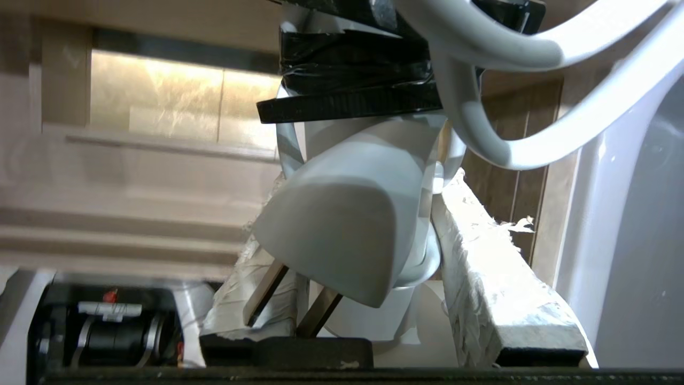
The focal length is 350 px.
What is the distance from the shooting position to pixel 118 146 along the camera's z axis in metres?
0.686

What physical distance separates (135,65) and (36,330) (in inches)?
26.53

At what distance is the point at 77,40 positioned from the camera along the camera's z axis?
0.634m

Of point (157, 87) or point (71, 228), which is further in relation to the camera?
point (157, 87)

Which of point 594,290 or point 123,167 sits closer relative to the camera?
point 594,290

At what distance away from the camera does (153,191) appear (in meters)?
0.709

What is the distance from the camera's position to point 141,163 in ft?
2.291

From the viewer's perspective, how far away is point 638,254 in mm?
502

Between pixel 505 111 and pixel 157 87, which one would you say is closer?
pixel 505 111

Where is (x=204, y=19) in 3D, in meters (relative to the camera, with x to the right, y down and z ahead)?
(-0.163, -0.207, 0.403)

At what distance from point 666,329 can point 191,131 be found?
106.3cm

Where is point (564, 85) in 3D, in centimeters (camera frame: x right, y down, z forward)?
(30.7, -15.1, 47.2)

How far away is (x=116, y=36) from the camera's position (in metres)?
0.699

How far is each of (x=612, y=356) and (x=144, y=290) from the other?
87.0cm

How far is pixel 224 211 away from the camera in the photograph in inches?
28.90

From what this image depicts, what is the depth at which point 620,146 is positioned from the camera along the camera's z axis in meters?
0.488

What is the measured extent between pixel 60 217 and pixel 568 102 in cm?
90.5
